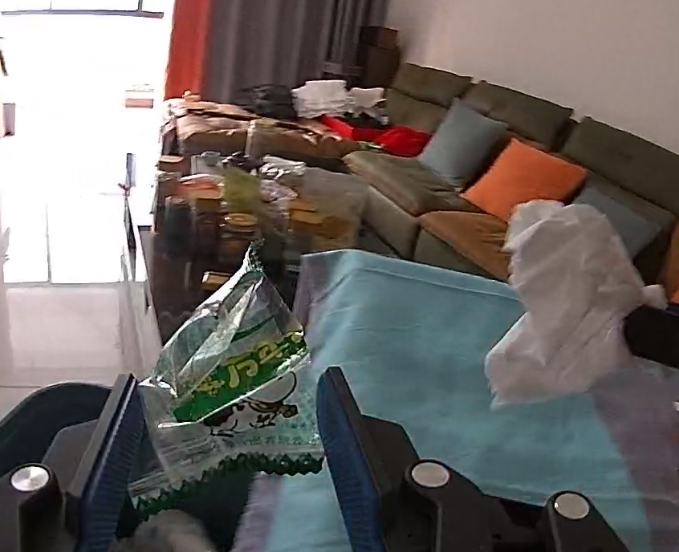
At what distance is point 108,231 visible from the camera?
2.058 meters

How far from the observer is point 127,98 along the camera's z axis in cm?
371.9

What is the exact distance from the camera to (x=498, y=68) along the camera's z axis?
8.653 feet

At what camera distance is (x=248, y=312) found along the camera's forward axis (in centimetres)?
13.1

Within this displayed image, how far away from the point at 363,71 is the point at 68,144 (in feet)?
7.477

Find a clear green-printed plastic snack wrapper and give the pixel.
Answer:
[230, 389]

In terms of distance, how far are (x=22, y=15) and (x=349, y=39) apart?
8.772ft

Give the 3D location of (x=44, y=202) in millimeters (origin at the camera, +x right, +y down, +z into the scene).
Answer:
(-1495, -378, 2179)

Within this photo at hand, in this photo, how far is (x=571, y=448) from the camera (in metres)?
0.316

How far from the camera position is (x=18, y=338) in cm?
128.1

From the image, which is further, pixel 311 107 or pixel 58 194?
pixel 311 107

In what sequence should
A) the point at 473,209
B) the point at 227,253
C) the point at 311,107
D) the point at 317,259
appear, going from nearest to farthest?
1. the point at 317,259
2. the point at 227,253
3. the point at 473,209
4. the point at 311,107

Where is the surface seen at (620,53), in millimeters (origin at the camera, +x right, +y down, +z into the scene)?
(1409, -1005, 1908)

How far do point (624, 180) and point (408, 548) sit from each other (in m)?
2.075

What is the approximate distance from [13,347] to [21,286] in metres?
0.384

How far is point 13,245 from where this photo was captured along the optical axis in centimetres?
174.0

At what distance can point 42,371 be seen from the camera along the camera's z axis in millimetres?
1193

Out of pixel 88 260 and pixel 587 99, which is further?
pixel 587 99
